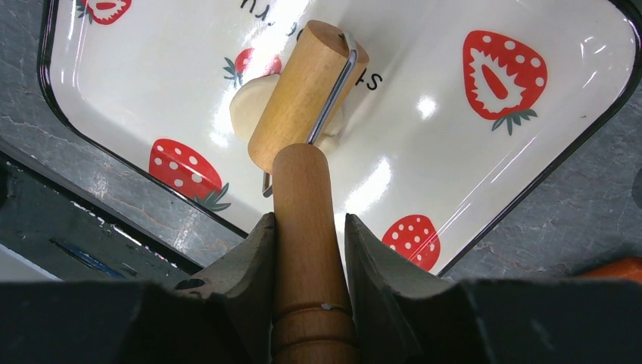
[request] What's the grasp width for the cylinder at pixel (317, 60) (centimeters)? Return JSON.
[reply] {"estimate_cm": 3.0}
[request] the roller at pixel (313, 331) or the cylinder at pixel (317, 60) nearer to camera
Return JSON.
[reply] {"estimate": "roller"}
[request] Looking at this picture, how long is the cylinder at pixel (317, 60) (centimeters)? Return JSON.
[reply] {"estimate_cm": 9.5}
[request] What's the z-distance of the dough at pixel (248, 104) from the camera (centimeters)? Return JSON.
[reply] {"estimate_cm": 24.3}
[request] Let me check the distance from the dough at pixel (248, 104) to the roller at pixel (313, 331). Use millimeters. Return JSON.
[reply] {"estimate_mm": 184}
